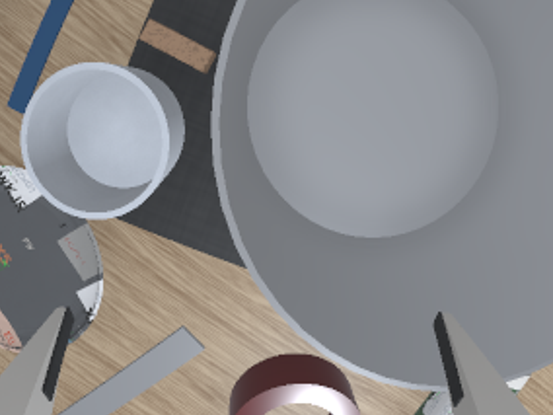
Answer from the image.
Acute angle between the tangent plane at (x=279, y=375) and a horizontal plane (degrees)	90 deg
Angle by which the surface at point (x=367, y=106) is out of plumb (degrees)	90 deg
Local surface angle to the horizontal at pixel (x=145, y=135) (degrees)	0 deg
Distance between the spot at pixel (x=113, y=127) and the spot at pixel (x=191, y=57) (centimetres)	8.9 cm
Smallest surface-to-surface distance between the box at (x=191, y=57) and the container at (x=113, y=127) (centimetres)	2.0 cm
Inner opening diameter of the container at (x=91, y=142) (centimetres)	8.9 cm
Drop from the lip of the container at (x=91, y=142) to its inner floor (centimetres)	7.7 cm
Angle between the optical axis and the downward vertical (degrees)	14 deg
